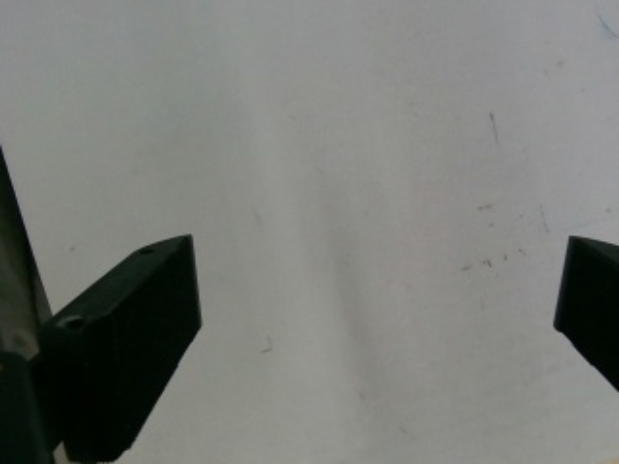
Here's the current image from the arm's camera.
- pixel x=171, y=109 z-depth: 21.1 centimetres.
- distance camera to pixel x=463, y=401: 20.8 centimetres.
- camera-to-pixel x=159, y=149 distance: 21.2 centimetres.
- depth of pixel x=360, y=244: 20.8 centimetres.
- depth at pixel x=117, y=95: 21.3 centimetres.
- nearest to cam (pixel x=105, y=414|pixel x=389, y=397): Pixel x=105, y=414.
- point-to-point distance pixel x=389, y=397–pixel x=105, y=414: 16.9 centimetres.
